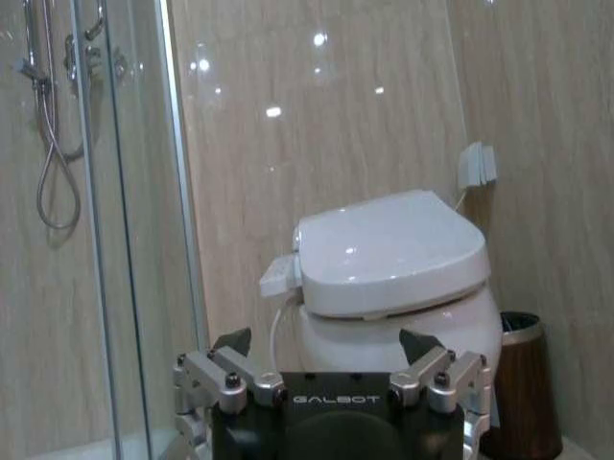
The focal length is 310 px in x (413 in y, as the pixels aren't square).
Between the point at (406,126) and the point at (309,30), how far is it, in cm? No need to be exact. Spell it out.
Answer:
Forty-seven centimetres
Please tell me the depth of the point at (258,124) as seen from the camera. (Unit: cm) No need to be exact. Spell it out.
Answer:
One hundred nineteen centimetres
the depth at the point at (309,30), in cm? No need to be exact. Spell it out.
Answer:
One hundred twenty-two centimetres
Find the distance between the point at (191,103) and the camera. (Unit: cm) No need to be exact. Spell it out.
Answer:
One hundred twenty centimetres
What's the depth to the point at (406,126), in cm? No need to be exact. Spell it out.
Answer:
One hundred nineteen centimetres
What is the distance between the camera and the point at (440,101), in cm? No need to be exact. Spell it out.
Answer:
One hundred twenty centimetres
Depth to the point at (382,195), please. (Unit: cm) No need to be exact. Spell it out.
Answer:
One hundred seventeen centimetres
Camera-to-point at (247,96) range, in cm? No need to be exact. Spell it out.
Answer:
One hundred twenty centimetres
